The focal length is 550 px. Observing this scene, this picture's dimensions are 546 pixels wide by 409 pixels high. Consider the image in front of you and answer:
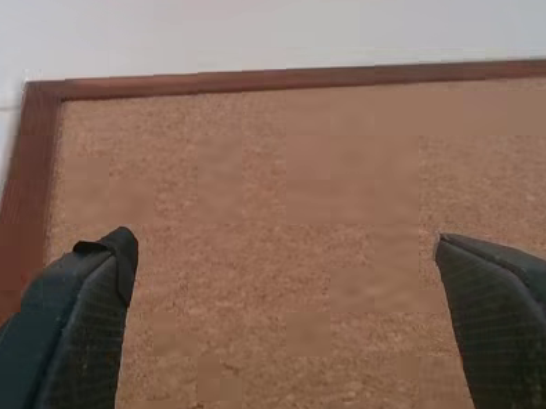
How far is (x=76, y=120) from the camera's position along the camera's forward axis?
0.23 meters

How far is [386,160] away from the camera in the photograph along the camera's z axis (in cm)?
22.4

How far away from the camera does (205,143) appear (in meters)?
0.23

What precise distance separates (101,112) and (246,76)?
0.242ft

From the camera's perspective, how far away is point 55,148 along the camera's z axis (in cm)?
21.2

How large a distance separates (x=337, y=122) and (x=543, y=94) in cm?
11.6

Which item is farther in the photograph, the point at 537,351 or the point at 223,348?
the point at 223,348

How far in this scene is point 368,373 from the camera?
0.476 feet

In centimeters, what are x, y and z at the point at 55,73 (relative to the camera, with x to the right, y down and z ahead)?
(-11.4, -6.9, 28.0)

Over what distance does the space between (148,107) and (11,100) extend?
72mm

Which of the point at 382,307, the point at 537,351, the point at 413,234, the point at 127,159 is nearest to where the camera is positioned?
the point at 537,351

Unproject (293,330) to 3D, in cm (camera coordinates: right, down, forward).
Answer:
(0.6, 3.6, 15.4)

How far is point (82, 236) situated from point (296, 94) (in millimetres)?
131

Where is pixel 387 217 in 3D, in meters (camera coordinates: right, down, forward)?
(0.041, 0.005, 0.196)

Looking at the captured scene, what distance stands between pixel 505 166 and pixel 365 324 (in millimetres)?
110

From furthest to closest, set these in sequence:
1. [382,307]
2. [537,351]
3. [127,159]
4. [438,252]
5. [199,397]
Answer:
[127,159] → [382,307] → [199,397] → [438,252] → [537,351]

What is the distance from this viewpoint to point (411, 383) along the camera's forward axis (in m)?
0.14

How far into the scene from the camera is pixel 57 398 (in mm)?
62

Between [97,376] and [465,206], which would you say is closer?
[97,376]

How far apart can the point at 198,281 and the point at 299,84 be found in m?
0.14

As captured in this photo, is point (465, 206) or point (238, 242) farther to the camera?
point (465, 206)

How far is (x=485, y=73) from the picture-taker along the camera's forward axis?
291 mm

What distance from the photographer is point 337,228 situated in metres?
0.19
